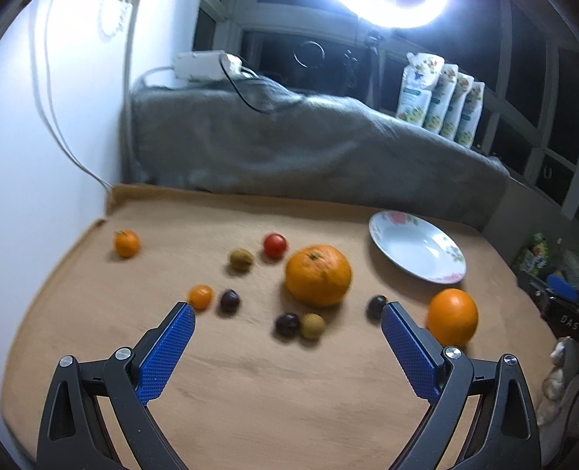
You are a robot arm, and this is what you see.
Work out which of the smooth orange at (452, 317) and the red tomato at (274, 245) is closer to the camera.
For the smooth orange at (452, 317) versus the red tomato at (274, 245), closer to the camera is the smooth orange.
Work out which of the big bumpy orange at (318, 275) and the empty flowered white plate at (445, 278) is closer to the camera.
For the big bumpy orange at (318, 275) versus the empty flowered white plate at (445, 278), closer to the camera is the big bumpy orange.
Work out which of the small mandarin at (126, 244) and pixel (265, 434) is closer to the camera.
For the small mandarin at (126, 244) versus pixel (265, 434), closer to the camera is pixel (265, 434).
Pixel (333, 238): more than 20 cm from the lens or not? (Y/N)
Y
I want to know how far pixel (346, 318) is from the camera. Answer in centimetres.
Looking through the camera, pixel (346, 318) is about 24 cm away.
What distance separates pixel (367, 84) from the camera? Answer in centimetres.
The z-distance from the camera to pixel (367, 84) is 39 cm.
